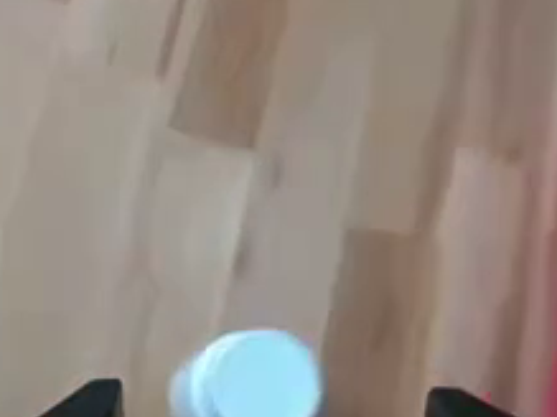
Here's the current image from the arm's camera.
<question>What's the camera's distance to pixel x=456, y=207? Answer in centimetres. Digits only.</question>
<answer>37</answer>
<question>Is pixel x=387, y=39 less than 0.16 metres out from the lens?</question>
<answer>No</answer>
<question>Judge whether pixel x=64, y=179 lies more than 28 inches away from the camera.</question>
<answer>No</answer>
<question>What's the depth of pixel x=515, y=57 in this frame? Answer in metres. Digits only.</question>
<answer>0.41</answer>
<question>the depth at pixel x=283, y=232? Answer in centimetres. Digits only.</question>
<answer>35</answer>
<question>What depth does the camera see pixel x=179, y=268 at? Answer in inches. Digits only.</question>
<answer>13</answer>
